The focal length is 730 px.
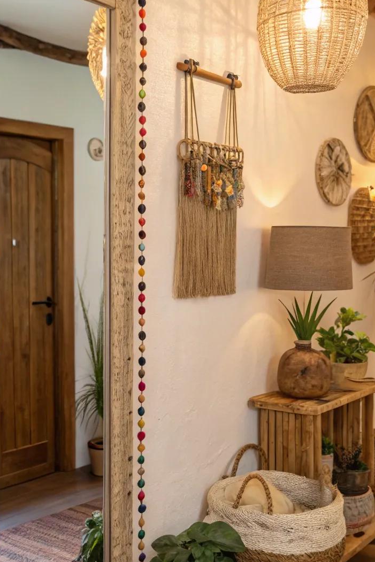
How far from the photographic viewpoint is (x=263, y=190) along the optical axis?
9.91 feet

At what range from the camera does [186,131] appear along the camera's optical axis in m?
2.53

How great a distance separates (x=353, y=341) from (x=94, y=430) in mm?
1566

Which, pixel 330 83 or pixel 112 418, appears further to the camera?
pixel 330 83

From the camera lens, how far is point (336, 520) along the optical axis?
2479 mm

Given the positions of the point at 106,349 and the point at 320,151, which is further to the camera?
the point at 320,151

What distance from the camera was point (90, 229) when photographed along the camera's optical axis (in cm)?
207

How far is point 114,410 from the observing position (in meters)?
2.13

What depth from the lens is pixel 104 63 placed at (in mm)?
2095

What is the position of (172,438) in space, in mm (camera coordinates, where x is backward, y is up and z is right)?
(-2504, -549, -52)

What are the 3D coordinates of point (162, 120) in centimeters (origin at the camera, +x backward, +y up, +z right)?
(-242, 53, -8)

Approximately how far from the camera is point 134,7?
86.9 inches

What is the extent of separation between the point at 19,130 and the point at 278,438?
1.66m

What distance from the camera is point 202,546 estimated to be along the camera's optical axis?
7.48 feet

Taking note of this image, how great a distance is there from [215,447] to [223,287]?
0.61m

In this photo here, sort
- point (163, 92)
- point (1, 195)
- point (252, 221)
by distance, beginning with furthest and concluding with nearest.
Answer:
point (252, 221)
point (163, 92)
point (1, 195)

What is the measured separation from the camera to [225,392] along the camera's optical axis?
110 inches

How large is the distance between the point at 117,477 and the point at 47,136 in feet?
3.29

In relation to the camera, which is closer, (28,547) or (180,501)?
(28,547)

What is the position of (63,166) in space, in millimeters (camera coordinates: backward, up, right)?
(-1992, 314, -339)

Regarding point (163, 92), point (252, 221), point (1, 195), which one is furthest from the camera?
point (252, 221)

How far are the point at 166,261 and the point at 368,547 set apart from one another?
5.63ft

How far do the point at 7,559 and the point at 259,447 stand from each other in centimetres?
126
